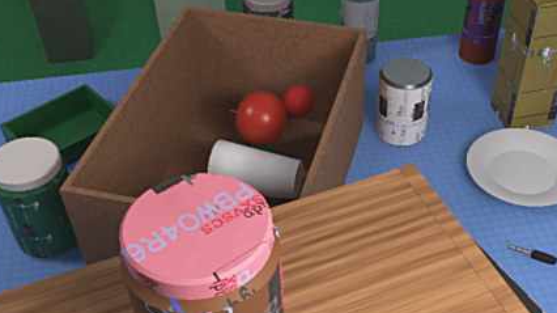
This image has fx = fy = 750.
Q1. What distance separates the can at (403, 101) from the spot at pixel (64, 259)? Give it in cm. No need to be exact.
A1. 50 centimetres.

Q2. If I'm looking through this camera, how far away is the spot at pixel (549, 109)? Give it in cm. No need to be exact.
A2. 109 centimetres.

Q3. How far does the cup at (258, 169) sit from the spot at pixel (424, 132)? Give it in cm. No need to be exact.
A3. 28 centimetres.

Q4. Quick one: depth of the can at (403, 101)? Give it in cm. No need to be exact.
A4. 104 centimetres.

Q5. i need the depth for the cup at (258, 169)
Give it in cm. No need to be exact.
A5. 98 centimetres.

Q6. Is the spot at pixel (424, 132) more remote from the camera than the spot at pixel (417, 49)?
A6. No.

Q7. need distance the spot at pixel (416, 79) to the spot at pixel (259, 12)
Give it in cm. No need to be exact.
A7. 26 centimetres.

